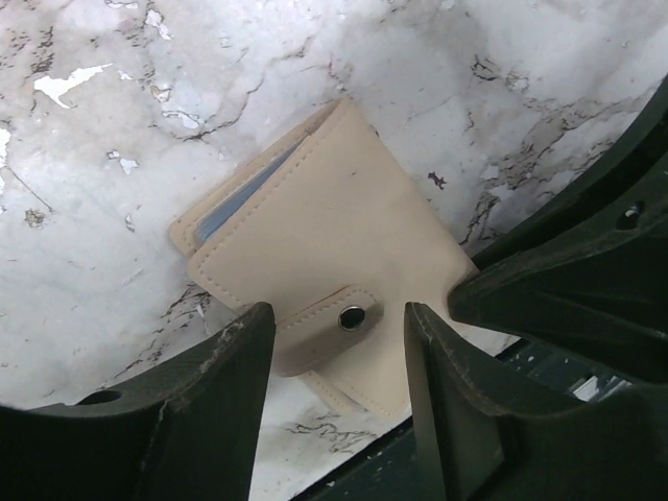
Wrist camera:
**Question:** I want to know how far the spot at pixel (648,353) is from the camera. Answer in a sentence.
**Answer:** The z-distance from the camera to the spot at pixel (648,353) is 5.3 inches.

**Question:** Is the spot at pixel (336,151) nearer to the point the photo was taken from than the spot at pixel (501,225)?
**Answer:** Yep.

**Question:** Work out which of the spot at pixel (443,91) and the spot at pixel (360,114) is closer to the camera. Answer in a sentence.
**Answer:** Of the spot at pixel (443,91) and the spot at pixel (360,114), the shallower in depth is the spot at pixel (360,114).

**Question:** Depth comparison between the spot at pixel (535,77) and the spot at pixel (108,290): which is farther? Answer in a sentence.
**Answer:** Of the pair the spot at pixel (535,77) and the spot at pixel (108,290), the one farther out is the spot at pixel (535,77).

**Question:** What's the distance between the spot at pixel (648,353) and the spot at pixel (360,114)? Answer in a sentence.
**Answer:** The estimated distance from the spot at pixel (360,114) to the spot at pixel (648,353) is 4.7 inches.

